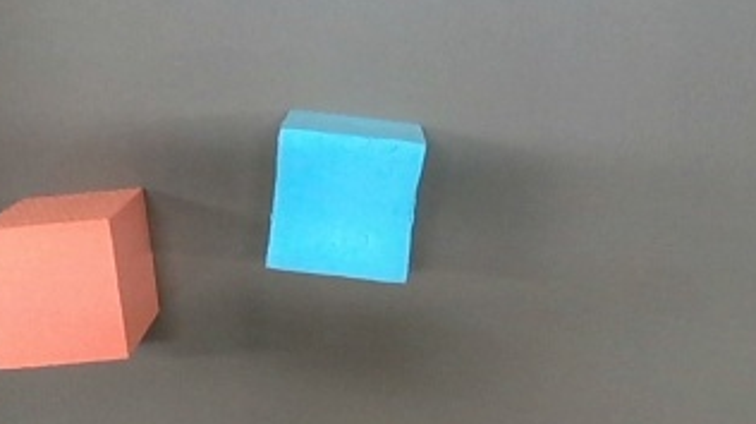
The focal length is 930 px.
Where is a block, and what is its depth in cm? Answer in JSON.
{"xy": [350, 173], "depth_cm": 37.7}
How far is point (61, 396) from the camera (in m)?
0.46
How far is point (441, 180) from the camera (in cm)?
43.9
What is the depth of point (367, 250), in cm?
38.3
